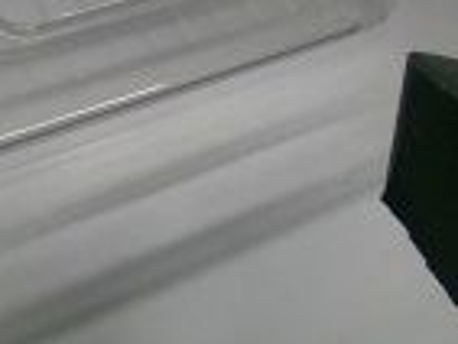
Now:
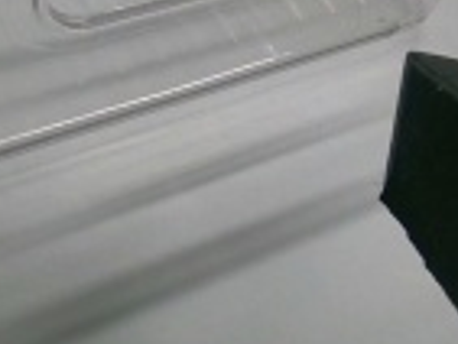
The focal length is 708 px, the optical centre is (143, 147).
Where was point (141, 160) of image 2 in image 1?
[101, 165]
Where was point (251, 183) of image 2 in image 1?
[212, 184]
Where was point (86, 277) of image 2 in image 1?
[46, 283]
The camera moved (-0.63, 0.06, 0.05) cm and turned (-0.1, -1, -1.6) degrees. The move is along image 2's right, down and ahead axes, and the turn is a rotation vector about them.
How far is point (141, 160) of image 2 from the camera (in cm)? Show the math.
Same point in image 1: (101, 165)
Lens distortion: small
With the camera's turn undone = (101, 165) rotated by (0.1, 1, 1.6) degrees = (113, 163)
Parallax in x = 113 - 141 = -28 px
Pixels from centre = 113 - 143 = -30 px
Depth = (focal length * move right - pixels from centre * move ahead) / parallax = (708 * (-0.63) - (-30) * 0.05) / (-28) = (-446.04 - (-1.5)) / (-28) = -444.54 / (-28) = 15.9 cm
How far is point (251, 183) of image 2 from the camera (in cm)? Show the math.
Same point in image 1: (212, 184)
Lens distortion: small
With the camera's turn undone = (212, 184) rotated by (0.1, 1, 1.6) degrees = (223, 185)
Parallax in x = 223 - 251 = -28 px
Pixels from centre = 223 - 143 = 80 px
Depth = (focal length * move right - pixels from centre * move ahead) / parallax = (708 * (-0.63) - 80 * 0.05) / (-28) = (-446.04 - 4) / (-28) = -450.04 / (-28) = 16.1 cm
